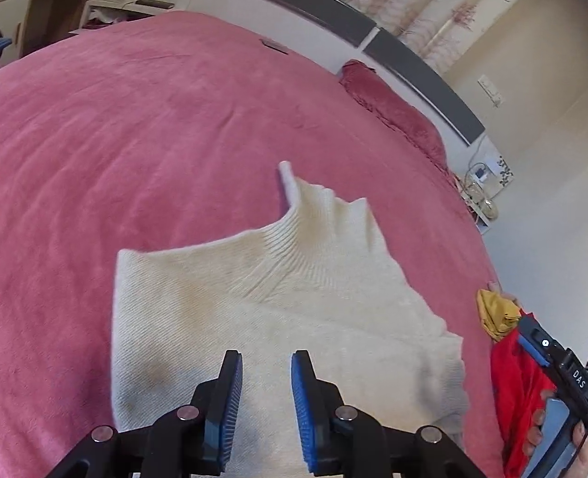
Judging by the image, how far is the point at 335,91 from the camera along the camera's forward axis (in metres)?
0.978

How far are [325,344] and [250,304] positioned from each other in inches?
3.11

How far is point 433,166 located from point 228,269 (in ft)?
4.056

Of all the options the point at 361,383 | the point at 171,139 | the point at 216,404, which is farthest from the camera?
the point at 171,139

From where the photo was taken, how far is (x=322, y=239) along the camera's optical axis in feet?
1.131

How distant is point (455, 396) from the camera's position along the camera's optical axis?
1.045 ft

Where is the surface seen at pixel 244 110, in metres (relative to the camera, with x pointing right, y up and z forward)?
(-0.083, 0.234, 0.474)

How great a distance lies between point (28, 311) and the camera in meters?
0.136

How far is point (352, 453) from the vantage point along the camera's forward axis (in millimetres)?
57

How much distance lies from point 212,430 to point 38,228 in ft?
0.777

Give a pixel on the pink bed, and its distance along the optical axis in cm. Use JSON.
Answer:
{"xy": [65, 168], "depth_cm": 21.9}

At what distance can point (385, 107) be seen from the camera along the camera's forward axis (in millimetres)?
1212

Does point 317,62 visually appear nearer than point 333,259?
No

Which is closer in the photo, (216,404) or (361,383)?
(216,404)

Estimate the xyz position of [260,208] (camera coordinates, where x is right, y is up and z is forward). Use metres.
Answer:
(-0.039, 0.036, 0.336)

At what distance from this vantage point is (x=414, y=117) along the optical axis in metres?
1.270

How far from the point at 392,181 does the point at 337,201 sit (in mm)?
315

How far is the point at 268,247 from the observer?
0.937 ft

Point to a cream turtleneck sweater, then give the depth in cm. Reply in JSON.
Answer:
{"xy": [272, 311], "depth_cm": 23.5}
